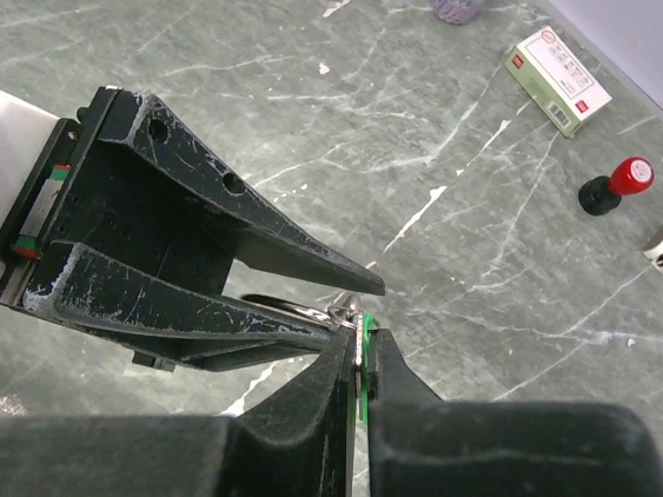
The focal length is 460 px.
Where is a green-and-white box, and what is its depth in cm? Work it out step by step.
Position in the image: (567, 91)
Edge pixels: (523, 41), (589, 118)
Apparent span = sqrt((589 - 523)^2 + (118 - 41)^2) = 101 px
Physical span ≈ 11.1 cm
Depth = focal length * physical span / apparent span = 460 * 11.1 / 101 = 50.6 cm
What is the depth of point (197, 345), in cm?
18.9
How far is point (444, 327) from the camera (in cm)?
45.6
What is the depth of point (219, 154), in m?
0.447
